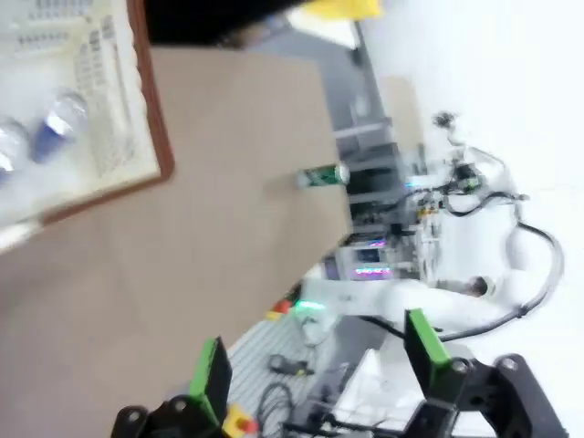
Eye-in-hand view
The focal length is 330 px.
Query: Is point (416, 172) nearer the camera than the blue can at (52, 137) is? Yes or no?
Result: No.
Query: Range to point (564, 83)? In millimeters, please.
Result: About 2776 millimeters.
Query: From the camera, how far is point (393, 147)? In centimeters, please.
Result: About 286.0 centimeters.
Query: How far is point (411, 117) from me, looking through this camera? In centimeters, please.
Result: About 276.7 centimeters.
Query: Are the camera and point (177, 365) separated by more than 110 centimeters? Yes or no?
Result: No.
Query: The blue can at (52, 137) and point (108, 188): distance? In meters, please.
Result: About 0.070 meters.
